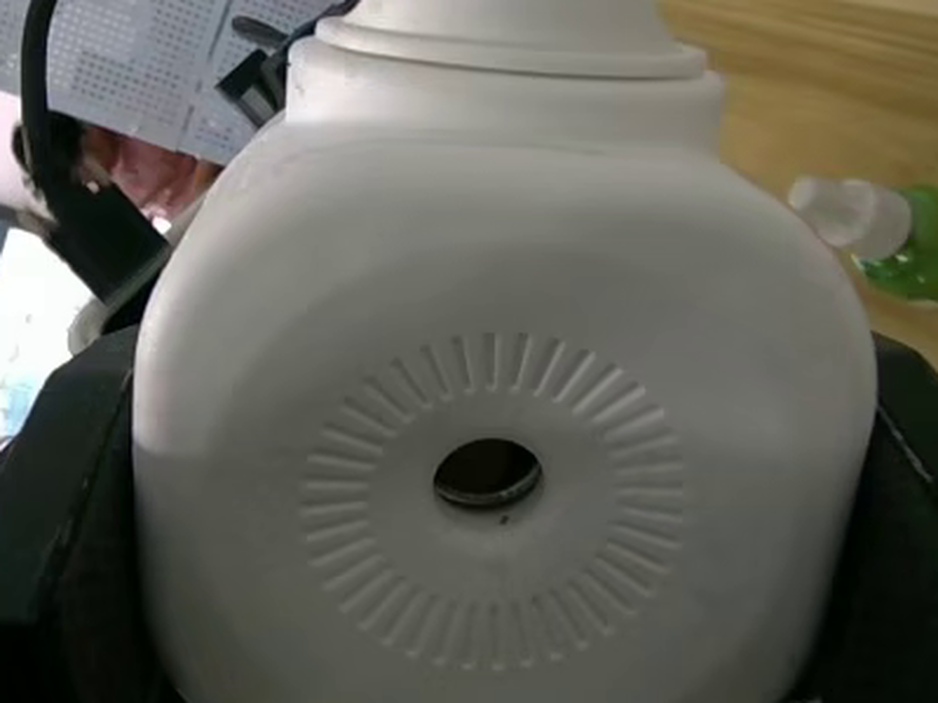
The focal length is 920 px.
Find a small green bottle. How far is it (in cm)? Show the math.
Pixel: (915, 240)
Edge pixels: (873, 284), (909, 188)
Size in the image = sqrt((909 - 873)^2 + (284 - 188)^2) = 103 px
Real size ≈ 3.7 cm
Distance = focal length * real size / size in the image = 920 * 3.7 / 103 = 33.0 cm
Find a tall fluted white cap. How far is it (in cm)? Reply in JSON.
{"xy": [859, 216], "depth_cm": 32.3}
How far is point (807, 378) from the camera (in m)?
0.067
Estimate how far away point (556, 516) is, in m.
0.071
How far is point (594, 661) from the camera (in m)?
0.073
